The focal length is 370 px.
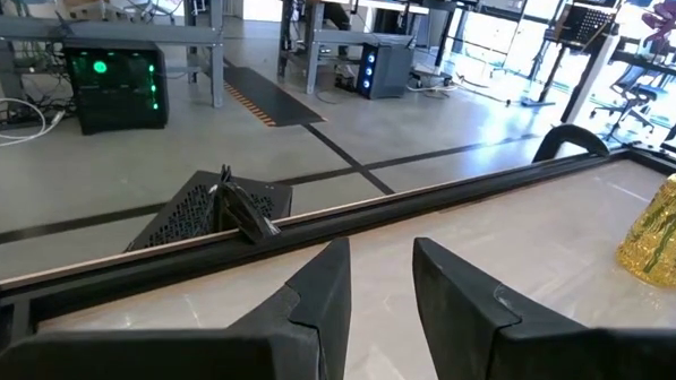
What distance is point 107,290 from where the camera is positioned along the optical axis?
253 mm

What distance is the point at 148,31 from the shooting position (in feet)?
8.045

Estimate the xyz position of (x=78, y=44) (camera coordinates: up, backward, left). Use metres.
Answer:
(0.849, -2.163, 1.513)

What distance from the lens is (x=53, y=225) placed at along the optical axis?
1.527 meters

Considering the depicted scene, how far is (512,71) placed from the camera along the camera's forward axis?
4.006 meters

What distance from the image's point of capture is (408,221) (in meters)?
0.373

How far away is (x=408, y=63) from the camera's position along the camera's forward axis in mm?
3180

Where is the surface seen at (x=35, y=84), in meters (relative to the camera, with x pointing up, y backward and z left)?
(0.696, -2.446, 1.989)

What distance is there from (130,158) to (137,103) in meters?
0.534

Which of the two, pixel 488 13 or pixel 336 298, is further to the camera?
pixel 488 13

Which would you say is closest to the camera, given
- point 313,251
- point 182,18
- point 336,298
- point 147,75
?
point 336,298

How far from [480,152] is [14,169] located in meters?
2.683

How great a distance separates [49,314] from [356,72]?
10.708 ft

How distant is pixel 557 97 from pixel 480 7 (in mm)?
1266

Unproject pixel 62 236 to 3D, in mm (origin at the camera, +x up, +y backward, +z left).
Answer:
(-188, -1476, 1097)

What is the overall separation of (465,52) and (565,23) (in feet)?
3.771

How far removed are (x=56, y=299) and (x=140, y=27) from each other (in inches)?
106.44

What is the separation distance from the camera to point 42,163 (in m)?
1.906

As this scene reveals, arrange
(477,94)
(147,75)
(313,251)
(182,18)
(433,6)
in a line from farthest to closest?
(477,94) → (433,6) → (182,18) → (147,75) → (313,251)

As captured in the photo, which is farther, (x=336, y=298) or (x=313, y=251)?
(x=313, y=251)

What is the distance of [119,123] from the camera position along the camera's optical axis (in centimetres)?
237.0

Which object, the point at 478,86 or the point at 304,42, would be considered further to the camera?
the point at 478,86

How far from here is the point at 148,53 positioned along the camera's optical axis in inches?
90.71
